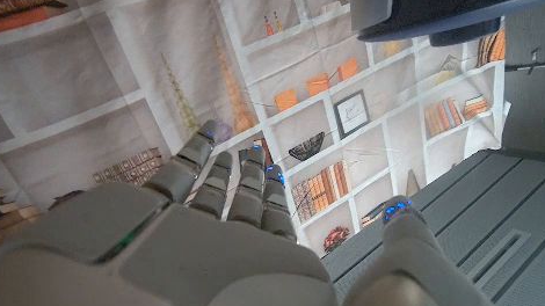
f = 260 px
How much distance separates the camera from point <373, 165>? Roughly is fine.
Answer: 79 centimetres
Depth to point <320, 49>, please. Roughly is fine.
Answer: 66 centimetres
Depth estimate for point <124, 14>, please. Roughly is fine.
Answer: 48 centimetres
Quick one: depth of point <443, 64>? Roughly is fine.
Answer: 81 centimetres
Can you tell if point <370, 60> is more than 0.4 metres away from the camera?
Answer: yes
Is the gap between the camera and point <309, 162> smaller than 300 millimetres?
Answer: no
